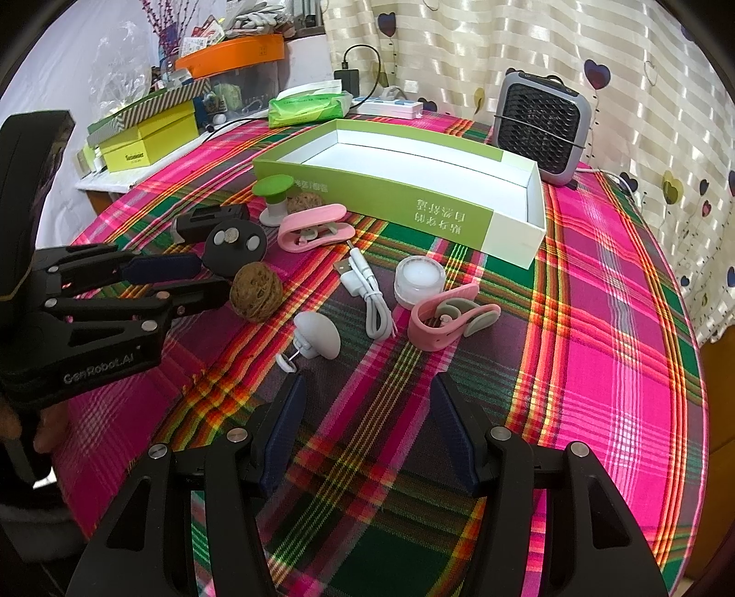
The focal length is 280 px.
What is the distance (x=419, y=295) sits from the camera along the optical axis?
142 mm

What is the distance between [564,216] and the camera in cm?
22.5

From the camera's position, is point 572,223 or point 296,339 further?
point 572,223

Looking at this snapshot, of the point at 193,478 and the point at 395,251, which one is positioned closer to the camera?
the point at 193,478

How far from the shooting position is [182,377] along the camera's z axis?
125mm

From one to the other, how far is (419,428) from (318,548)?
68mm

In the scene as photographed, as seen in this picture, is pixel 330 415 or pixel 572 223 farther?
pixel 572 223

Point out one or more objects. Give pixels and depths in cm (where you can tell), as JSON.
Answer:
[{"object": "pink clip", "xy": [448, 321], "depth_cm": 12.9}, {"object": "orange-lidded bin", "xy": [230, 51]}, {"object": "small white jar", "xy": [421, 280], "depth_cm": 14.3}]

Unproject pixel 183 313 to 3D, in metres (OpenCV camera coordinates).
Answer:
(-0.095, 0.003, 0.126)

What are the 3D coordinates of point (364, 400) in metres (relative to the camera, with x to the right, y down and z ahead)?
(-0.001, 0.041, 0.122)

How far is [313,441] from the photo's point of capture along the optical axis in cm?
11.0

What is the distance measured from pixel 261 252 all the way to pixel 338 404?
0.10m

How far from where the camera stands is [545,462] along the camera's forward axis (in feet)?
0.20

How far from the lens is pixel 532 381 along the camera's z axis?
0.406 ft

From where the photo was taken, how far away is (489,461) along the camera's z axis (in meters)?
0.07

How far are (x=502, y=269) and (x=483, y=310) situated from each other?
59mm

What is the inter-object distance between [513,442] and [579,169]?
506 millimetres

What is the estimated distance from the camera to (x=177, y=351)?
0.14 metres
